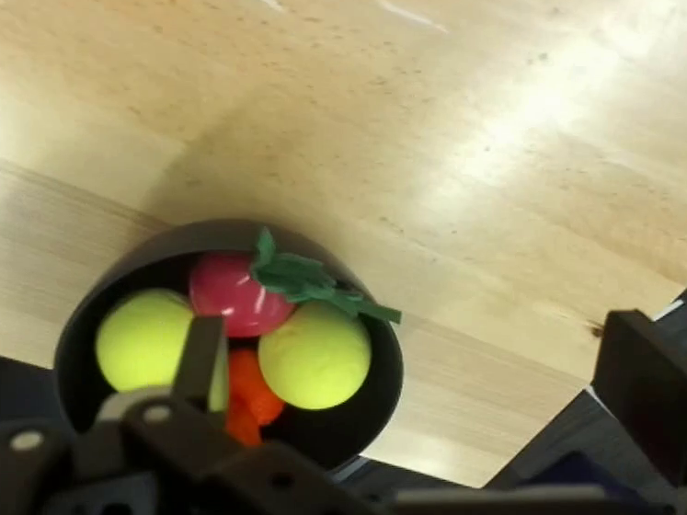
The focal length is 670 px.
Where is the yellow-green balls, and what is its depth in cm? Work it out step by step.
Position in the image: (314, 360)
Endpoints: (274, 392), (362, 322)
Apparent size = √((362 − 274)² + (392 − 322)²) = 112 px
Actual size ≈ 6.3 cm
Distance from the camera = focal length × actual size / apparent size = 670 × 6.3 / 112 = 37.7 cm
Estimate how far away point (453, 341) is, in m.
0.41
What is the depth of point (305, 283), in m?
0.33
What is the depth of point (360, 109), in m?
0.33
